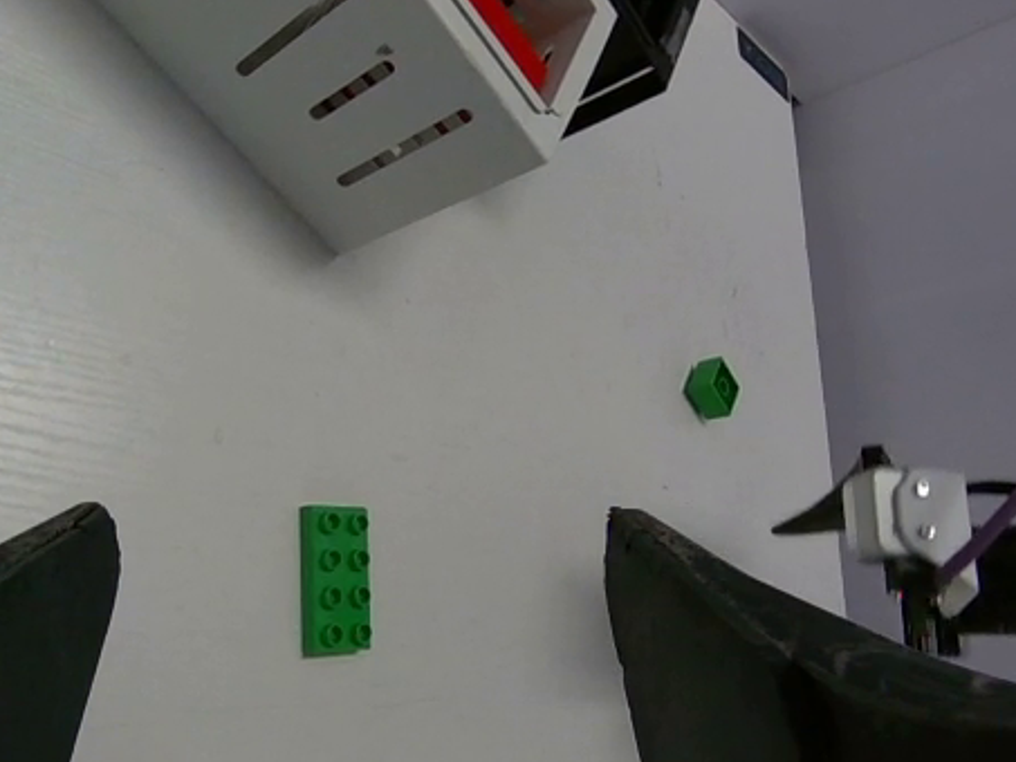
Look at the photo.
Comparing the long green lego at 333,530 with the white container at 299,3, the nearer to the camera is the white container.
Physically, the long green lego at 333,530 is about 63 mm in length.
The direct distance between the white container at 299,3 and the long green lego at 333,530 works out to 210 mm.
